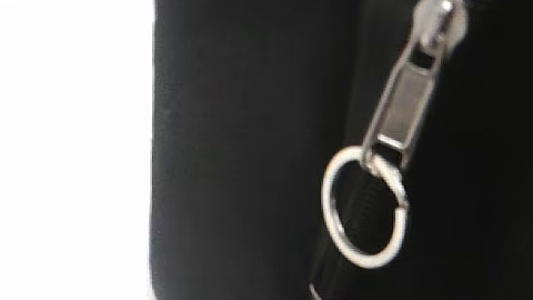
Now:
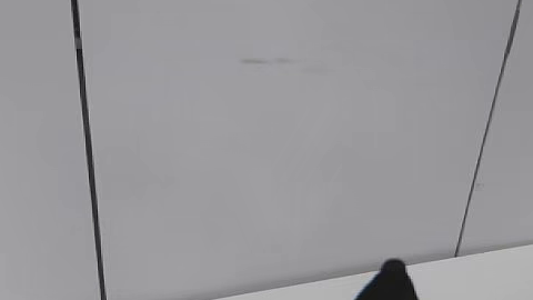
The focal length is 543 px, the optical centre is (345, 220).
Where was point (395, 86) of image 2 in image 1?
out of view
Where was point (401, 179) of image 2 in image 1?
out of view
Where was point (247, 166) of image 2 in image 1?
out of view
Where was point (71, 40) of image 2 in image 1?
out of view
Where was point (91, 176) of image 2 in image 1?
out of view
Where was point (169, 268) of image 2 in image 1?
out of view
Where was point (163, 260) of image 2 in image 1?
out of view
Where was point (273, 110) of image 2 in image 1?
out of view
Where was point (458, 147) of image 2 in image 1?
out of view
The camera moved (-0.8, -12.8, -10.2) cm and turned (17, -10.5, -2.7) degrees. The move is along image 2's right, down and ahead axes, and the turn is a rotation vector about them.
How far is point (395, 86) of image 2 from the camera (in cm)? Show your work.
Same point in image 1: out of view, so can't triangulate
Estimated depth ≈ 55.3 cm
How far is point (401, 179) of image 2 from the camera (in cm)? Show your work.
Same point in image 1: out of view, so can't triangulate
Estimated depth ≈ 60.9 cm
